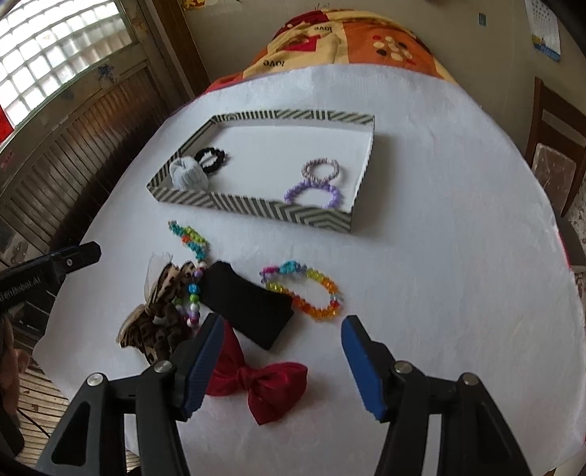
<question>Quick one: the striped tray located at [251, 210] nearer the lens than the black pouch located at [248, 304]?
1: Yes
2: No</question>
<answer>2: No</answer>
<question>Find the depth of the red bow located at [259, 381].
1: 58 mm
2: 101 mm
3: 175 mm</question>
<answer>3: 175 mm</answer>
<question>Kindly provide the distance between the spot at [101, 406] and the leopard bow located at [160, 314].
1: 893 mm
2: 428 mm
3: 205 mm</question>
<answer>3: 205 mm</answer>
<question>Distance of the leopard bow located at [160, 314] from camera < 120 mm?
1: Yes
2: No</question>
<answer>2: No</answer>
